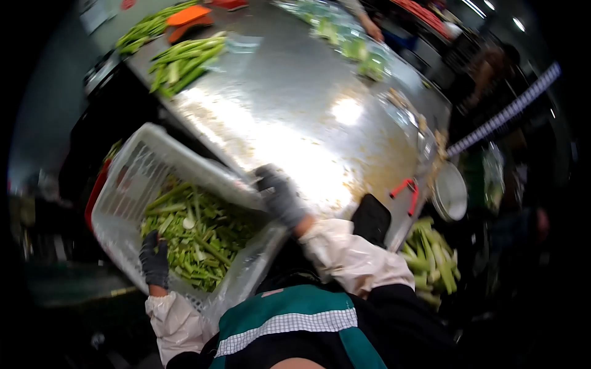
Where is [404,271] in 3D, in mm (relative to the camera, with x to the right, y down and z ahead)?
(198, 155, 276)

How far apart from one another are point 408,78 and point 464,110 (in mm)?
902

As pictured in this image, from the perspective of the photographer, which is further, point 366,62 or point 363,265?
point 366,62

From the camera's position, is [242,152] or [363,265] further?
[242,152]

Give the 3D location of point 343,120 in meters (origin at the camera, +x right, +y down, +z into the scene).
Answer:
(0.170, -0.235, 0.631)

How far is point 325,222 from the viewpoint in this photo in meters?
0.33

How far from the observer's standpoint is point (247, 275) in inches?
15.62

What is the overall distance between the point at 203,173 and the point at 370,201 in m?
0.49

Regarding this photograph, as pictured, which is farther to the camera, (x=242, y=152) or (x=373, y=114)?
(x=373, y=114)

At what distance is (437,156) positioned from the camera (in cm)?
60.8

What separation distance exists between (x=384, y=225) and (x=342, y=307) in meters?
0.35

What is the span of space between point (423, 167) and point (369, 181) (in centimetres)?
25.8

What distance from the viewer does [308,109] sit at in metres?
0.62

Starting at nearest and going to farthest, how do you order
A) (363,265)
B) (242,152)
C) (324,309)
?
(324,309), (363,265), (242,152)

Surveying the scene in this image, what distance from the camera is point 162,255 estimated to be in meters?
0.31

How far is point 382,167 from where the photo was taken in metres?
0.60

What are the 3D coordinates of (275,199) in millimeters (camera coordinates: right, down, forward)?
(-33, 22, 317)

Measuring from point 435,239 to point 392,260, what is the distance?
57.8cm

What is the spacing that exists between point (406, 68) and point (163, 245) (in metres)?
1.26

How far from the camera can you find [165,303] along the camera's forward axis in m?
0.25

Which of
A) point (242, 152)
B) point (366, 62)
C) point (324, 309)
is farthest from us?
point (366, 62)

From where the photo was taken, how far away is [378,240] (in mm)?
483

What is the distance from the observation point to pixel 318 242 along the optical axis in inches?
12.19
